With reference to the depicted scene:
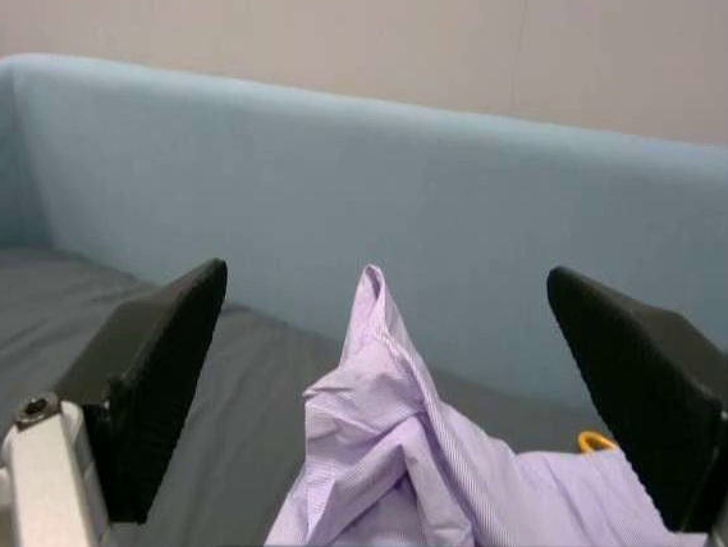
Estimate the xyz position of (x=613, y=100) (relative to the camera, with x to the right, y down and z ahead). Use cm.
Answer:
(47.6, -24.7, 81.1)

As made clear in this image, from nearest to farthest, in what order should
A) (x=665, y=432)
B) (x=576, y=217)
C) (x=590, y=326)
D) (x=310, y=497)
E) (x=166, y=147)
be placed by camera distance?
(x=665, y=432) < (x=590, y=326) < (x=310, y=497) < (x=576, y=217) < (x=166, y=147)

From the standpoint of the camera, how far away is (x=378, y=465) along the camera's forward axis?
0.392 m

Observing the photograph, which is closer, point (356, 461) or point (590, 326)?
point (590, 326)

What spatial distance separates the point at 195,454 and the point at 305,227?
1.481 feet

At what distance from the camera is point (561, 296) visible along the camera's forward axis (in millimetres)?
125

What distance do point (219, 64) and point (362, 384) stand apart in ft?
2.667

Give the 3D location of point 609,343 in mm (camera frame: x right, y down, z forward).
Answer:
(60, 13, 103)

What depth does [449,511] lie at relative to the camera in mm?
374

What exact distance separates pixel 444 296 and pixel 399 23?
17.30 inches

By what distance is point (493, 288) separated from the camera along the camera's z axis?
0.782 meters

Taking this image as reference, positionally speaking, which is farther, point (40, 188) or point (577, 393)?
point (40, 188)

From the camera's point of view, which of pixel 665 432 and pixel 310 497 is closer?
pixel 665 432

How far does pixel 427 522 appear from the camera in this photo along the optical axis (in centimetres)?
37.6

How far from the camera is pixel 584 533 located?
0.440 metres

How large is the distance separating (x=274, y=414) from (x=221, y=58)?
720 mm

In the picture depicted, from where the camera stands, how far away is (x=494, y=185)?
759 mm

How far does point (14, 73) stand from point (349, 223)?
0.886m

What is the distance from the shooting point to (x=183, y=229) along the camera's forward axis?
93.7 cm

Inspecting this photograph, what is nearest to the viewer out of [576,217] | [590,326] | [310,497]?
[590,326]

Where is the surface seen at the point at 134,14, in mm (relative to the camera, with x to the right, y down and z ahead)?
(-577, -487, 1031)

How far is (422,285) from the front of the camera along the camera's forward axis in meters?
0.814

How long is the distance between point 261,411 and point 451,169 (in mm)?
463
